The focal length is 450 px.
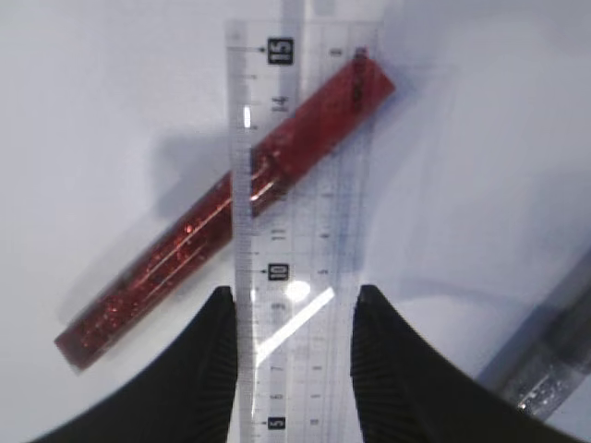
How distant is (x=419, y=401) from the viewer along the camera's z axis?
0.069 meters

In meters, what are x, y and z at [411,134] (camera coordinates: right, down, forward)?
(0.030, -0.018, 0.118)

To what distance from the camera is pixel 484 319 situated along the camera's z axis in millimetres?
136

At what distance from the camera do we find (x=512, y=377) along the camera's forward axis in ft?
0.443

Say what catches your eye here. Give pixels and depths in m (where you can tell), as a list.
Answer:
- clear ruler (298, 187)
- red glitter glue stick (167, 268): 0.128 m
- silver glue stick (555, 360): 0.127 m

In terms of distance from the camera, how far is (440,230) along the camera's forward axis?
127 mm

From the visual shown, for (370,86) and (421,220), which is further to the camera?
(421,220)

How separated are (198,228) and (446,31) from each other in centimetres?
8.0

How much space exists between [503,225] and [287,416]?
0.276ft

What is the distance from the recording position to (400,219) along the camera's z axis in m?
0.126

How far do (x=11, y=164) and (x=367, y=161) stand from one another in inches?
3.98

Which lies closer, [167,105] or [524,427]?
[524,427]

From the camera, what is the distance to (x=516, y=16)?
0.106 metres

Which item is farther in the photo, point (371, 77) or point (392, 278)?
point (392, 278)

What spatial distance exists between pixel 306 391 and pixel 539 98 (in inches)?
4.02

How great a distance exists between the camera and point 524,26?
107 millimetres

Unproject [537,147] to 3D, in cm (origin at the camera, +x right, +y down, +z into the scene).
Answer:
(6.1, -1.4, 11.6)

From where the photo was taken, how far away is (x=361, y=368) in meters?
0.105
